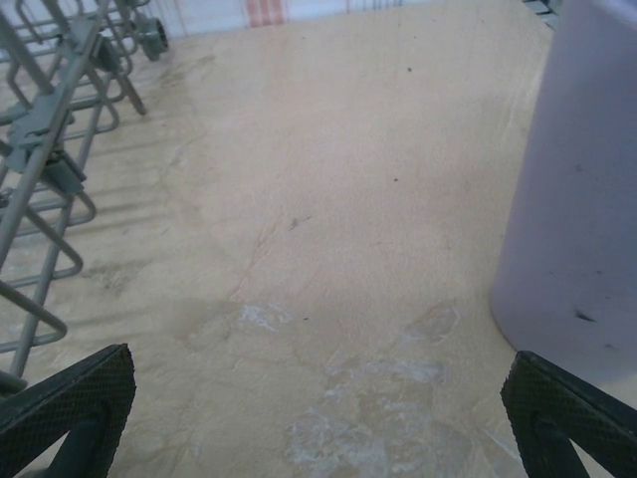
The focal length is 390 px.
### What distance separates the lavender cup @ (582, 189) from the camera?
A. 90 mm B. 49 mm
A.

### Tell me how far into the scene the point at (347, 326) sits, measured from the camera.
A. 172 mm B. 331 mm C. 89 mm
A.

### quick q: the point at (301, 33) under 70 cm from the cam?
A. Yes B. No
A.

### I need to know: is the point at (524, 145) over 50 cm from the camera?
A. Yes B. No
B.

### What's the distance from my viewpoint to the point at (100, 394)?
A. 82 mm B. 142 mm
A.

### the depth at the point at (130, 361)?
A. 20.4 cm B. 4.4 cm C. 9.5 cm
C.

